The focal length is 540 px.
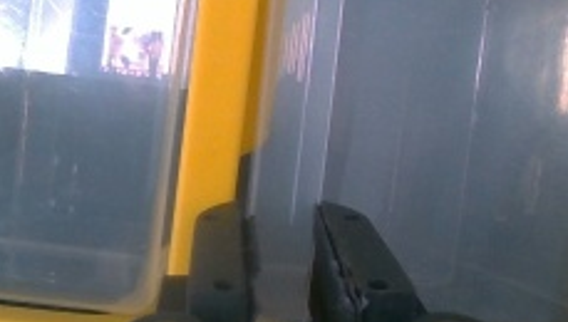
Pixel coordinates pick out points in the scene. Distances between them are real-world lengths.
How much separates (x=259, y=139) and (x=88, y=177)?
33 mm

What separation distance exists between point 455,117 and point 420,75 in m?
0.011

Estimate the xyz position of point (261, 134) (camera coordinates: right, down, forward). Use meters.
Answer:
(-0.005, -0.005, 0.101)

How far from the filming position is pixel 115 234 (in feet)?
0.322

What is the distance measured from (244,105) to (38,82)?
0.039 metres

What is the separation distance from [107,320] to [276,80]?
5.4 centimetres

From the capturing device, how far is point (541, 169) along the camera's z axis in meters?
0.114

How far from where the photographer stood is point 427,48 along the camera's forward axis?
0.111 m

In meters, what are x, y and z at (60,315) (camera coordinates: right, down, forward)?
(-0.041, 0.028, 0.093)

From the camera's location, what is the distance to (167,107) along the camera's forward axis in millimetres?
101

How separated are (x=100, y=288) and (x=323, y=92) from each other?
56 millimetres

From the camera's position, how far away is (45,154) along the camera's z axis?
0.097 m

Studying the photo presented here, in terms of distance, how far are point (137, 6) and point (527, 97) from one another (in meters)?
0.078

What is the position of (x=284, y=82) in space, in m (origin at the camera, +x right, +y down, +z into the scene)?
(0.000, -0.014, 0.103)

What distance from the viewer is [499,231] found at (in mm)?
113

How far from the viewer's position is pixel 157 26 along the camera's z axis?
0.330ft

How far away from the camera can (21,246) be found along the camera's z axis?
0.095m

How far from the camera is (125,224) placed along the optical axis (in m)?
0.099
